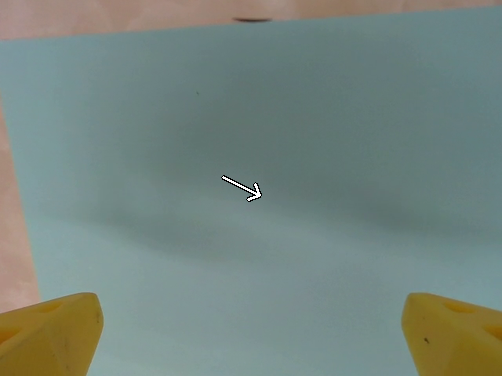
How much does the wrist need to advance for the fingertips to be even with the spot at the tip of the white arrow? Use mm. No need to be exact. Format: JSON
{"estimate_mm": 37}
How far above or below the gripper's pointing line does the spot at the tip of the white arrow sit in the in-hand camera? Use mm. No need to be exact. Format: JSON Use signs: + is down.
{"down_mm": -19}
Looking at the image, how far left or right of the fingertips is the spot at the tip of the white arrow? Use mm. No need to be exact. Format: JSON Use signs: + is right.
{"right_mm": 3}
